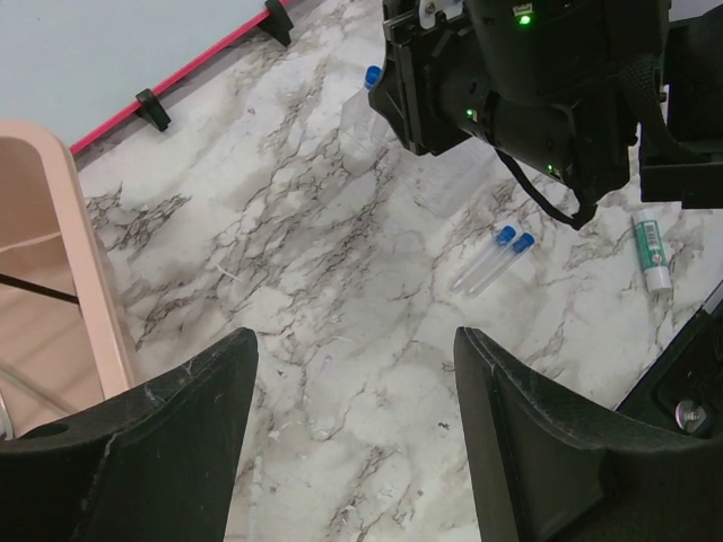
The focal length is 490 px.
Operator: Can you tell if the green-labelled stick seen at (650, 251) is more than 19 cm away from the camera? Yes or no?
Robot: yes
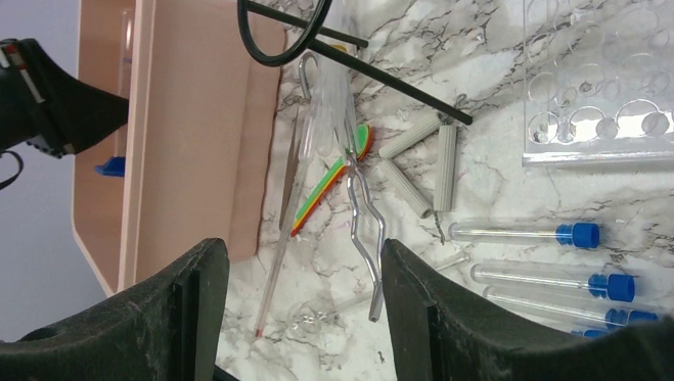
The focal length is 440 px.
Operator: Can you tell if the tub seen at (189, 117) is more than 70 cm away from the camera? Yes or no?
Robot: no
